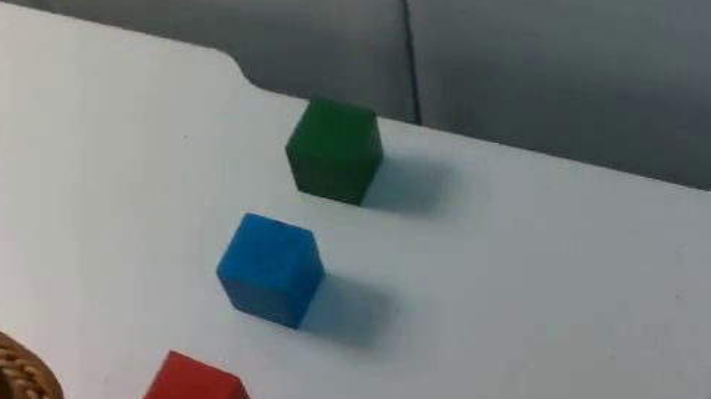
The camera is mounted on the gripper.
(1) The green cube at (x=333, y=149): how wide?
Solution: I'd estimate 7.1 cm.
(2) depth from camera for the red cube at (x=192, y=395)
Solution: Approximately 52.8 cm.
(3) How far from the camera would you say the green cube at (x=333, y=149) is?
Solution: 61.2 cm, roughly.
